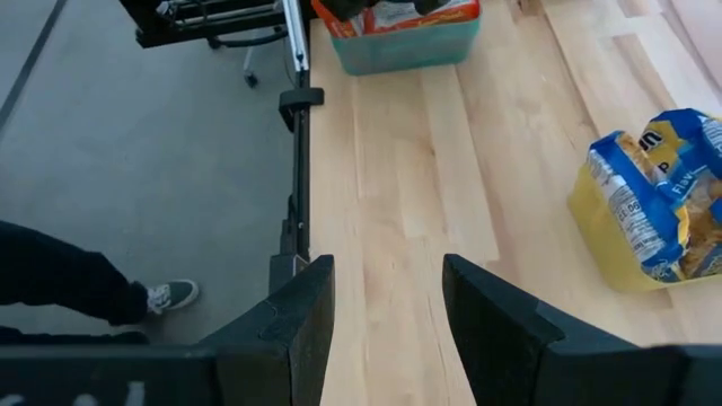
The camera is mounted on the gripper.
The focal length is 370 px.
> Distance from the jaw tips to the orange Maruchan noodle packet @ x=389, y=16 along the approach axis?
about 40.5 centimetres
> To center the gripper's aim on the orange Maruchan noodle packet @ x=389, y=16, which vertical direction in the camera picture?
up
